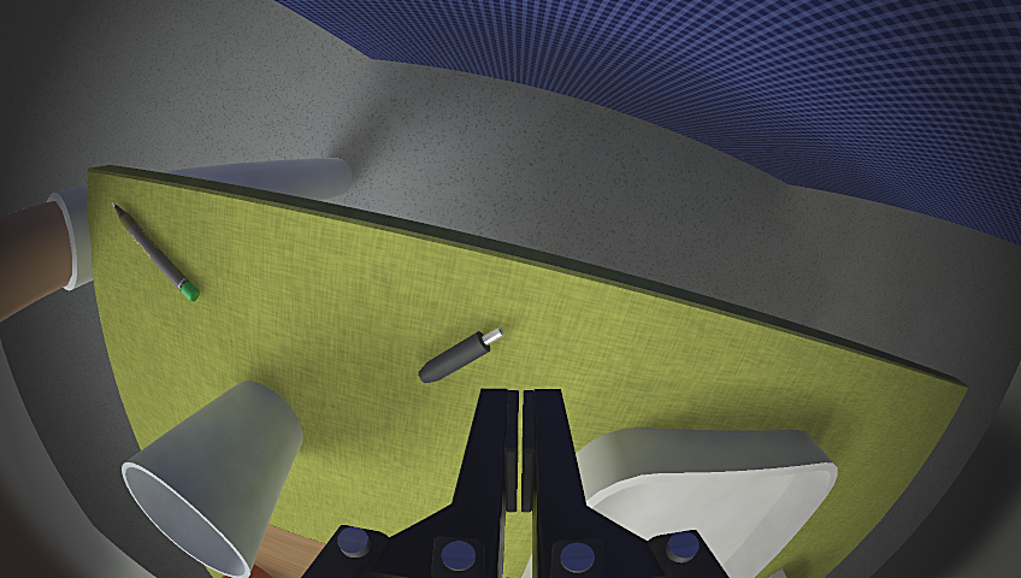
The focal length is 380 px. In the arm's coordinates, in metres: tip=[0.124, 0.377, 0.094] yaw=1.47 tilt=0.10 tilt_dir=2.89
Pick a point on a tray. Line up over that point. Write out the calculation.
Tray: pixel (710, 507)
Going straight down, the gripper lands at: (519, 283)
Gap right in the image ≈ 0.153 m
Gap up in the image ≈ -0.185 m
Image right, in the arm's axes = (cos(yaw), sin(yaw)) = (cos(1.47), sin(1.47)) = (0.101, 0.995)
Image up, in the arm's axes = (-sin(yaw), cos(yaw)) = (-0.995, 0.101)
Move = gap right × image right + gap up × image up = 0.153 × (0.101, 0.995) + (-0.185) × (-0.995, 0.101) = (0.200, 0.134) m
Target = tip + move = (0.124, 0.377) + (0.200, 0.134) = (0.324, 0.511) m
Length of the move = √(0.200² + 0.134²) = 0.241 m
Lined up before moving (within 0.02 m)? 0.241 ≥ 0.02, so no
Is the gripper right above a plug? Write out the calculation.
Plug: pixel (459, 355)
Going straight down, the gripper lands at: (519, 283)
Gap right in the image ≈ -0.029 m
Gap up in the image ≈ -0.034 m
Image right, in the arm's axes = (cos(yaw), sin(yaw)) = (cos(1.47), sin(1.47)) = (0.101, 0.995)
Image up, in the arm's axes = (-sin(yaw), cos(yaw)) = (-0.995, 0.101)
Move = gap right × image right + gap up × image up = -0.029 × (0.101, 0.995) + (-0.034) × (-0.995, 0.101) = (0.031, -0.032) m
Target = tip + move = (0.124, 0.377) + (0.031, -0.032) = (0.155, 0.345) m
Length of the move = √(0.031² + (-0.032)²) = 0.045 m
Lined up (within 0.02 m)? 0.045 ≥ 0.02, so no
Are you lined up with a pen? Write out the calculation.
Pen: pixel (158, 255)
Going straight down, the gripper lands at: (519, 283)
Gap right in the image ≈ -0.234 m
Gap up in the image ≈ 0.022 m
Image right, in the arm's axes = (cos(yaw), sin(yaw)) = (cos(1.47), sin(1.47)) = (0.101, 0.995)
Image up, in the arm's axes = (-sin(yaw), cos(yaw)) = (-0.995, 0.101)
Move = gap right × image right + gap up × image up = -0.234 × (0.101, 0.995) + 0.022 × (-0.995, 0.101) = (-0.046, -0.231) m
Target = tip + move = (0.124, 0.377) + (-0.046, -0.231) = (0.078, 0.146) m
Length of the move = √((-0.046)² + (-0.231)²) = 0.236 m
Lined up (within 0.02 m)? 0.236 ≥ 0.02, so no
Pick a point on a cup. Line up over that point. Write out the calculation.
Cup: pixel (219, 476)
Going straight down, the gripper lands at: (519, 283)
Gap right in the image ≈ -0.145 m
Gap up in the image ≈ -0.073 m
Image right, in the arm's axes = (cos(yaw), sin(yaw)) = (cos(1.47), sin(1.47)) = (0.101, 0.995)
Image up, in the arm's axes = (-sin(yaw), cos(yaw)) = (-0.995, 0.101)
Move = gap right × image right + gap up × image up = -0.145 × (0.101, 0.995) + (-0.073) × (-0.995, 0.101) = (0.058, -0.152) m
Target = tip + move = (0.124, 0.377) + (0.058, -0.152) = (0.182, 0.225) m
Length of the move = √(0.058² + (-0.152)²) = 0.163 m
Lined up before moving (within 0.02 m)? 0.163 ≥ 0.02, so no
